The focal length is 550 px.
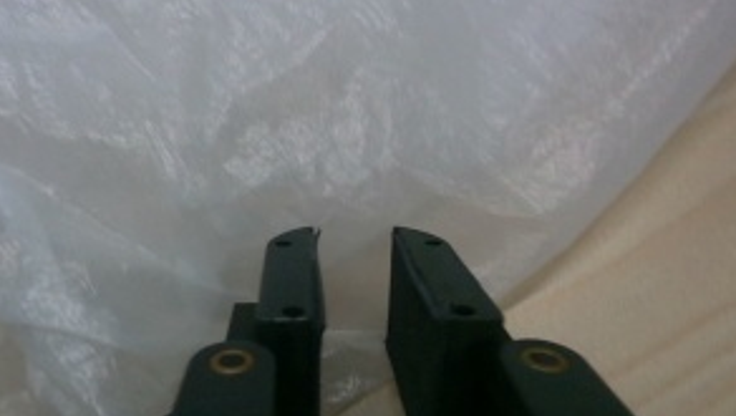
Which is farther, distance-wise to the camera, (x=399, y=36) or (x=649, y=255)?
(x=399, y=36)

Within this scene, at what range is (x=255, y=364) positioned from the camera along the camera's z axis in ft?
0.22

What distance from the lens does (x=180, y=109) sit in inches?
5.21

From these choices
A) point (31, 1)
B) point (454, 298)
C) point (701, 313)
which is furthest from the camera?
point (31, 1)

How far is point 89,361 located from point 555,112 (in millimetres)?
121

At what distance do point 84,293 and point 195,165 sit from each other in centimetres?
4.3

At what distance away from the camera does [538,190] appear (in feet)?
0.44

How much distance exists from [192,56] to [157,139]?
0.03m

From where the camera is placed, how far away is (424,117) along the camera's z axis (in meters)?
0.14

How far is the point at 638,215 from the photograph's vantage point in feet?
0.43

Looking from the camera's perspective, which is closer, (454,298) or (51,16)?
(454,298)

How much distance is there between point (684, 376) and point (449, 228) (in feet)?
0.18

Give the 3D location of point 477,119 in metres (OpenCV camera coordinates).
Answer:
(0.027, -0.022, 0.140)

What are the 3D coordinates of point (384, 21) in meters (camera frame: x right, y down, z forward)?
(0.004, -0.049, 0.149)

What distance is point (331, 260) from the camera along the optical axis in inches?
4.20

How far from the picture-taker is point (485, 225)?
12.8cm

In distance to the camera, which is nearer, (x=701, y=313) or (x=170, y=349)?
(x=170, y=349)

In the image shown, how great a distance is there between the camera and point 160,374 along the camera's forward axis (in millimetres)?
90

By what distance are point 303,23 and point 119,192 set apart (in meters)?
0.07

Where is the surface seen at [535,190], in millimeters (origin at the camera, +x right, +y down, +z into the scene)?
(39, -4, 134)

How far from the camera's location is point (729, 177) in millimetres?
138

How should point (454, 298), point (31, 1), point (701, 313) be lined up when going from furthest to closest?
point (31, 1) → point (701, 313) → point (454, 298)

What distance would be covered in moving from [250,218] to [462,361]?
59 mm
